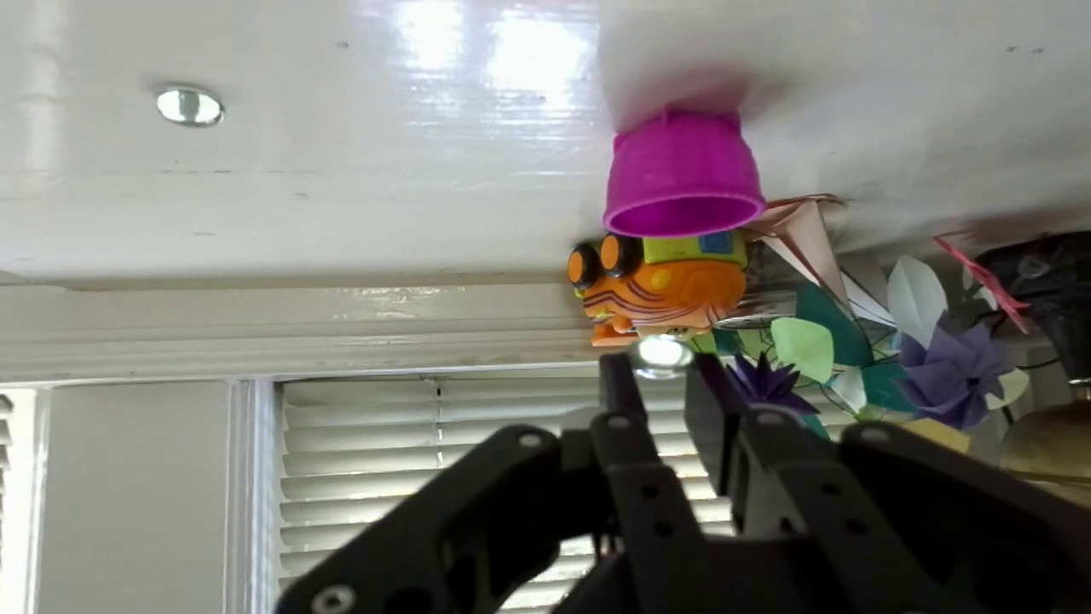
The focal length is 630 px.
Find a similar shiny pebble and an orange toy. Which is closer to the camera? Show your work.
Similar shiny pebble: at (189, 107), depth ≈ 19.6 cm
Orange toy: at (665, 295), depth ≈ 35.8 cm
Compare the depths: 19.6 < 35.8
Answer: similar shiny pebble
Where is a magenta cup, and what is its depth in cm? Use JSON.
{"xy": [684, 170], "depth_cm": 20.9}
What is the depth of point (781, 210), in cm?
34.1
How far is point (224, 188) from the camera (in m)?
0.278
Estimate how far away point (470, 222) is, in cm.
34.6
